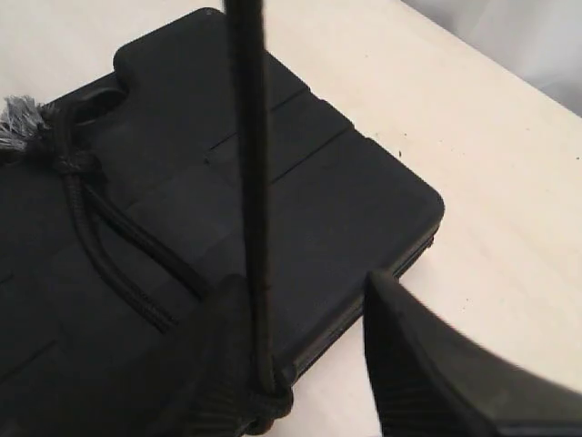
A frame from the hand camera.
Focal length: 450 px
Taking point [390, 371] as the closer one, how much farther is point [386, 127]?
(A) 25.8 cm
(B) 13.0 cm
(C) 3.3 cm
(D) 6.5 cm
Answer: A
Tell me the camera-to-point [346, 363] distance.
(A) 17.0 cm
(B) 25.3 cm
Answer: B
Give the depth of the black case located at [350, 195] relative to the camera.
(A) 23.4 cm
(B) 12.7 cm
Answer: A
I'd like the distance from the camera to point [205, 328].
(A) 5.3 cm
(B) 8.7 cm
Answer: B
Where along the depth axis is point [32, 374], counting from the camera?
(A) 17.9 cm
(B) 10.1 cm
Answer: A
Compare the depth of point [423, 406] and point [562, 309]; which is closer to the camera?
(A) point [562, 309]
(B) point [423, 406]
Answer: B
